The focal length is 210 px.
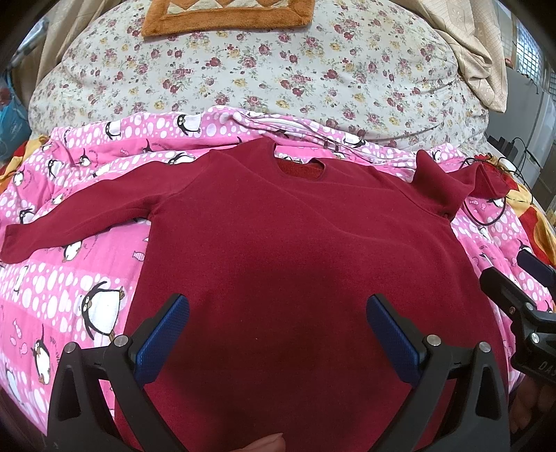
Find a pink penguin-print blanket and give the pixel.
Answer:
(70, 278)

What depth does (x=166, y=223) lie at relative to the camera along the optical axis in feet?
0.628

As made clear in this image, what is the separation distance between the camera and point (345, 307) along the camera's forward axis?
151mm

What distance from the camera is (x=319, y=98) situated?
37.3cm

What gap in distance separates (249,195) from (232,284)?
11.1 centimetres

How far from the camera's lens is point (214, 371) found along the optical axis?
11.1cm

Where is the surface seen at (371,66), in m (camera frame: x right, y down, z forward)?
(0.223, -0.397, 0.358)

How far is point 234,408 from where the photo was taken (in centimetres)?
9.6

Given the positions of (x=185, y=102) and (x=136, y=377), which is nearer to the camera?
(x=136, y=377)

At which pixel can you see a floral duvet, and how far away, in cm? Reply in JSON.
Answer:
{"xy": [278, 70], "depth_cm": 36.1}

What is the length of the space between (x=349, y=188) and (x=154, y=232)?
9.50 inches

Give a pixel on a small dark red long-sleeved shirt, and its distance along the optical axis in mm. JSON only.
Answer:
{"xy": [298, 250], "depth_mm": 185}

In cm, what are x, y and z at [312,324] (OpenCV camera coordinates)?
(2.4, 6.4, 14.1)

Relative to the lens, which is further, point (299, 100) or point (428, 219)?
point (299, 100)

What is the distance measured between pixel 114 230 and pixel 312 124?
1.182ft

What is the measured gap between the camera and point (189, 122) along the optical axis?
0.324 metres

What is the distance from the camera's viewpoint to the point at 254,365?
118 millimetres

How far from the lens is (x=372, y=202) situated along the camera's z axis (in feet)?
0.844

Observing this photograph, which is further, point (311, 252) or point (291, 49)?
point (291, 49)

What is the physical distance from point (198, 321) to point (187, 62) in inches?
19.38
